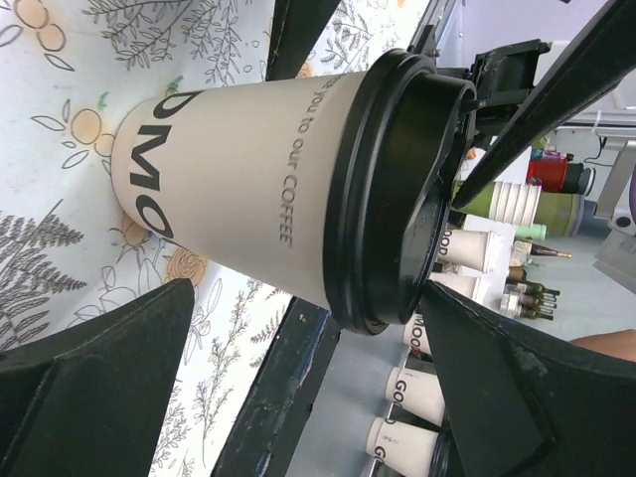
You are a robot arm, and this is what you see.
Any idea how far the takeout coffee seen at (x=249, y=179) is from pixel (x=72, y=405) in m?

0.07 m.

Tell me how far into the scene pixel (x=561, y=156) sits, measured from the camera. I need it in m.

2.76 m.

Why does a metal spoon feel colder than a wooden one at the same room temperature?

Metal conducts heat away from your hand faster than wood does.

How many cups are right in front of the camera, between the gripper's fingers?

There is one cup between the gripper's fingers.

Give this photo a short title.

Gripper with a lidded coffee cup

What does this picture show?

A white paper coffee cup with a black lid sits among black gripper fingers over a plant-patterned surface, with more cups and some bottles in the background.

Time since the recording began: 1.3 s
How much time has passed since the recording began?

1.3 s

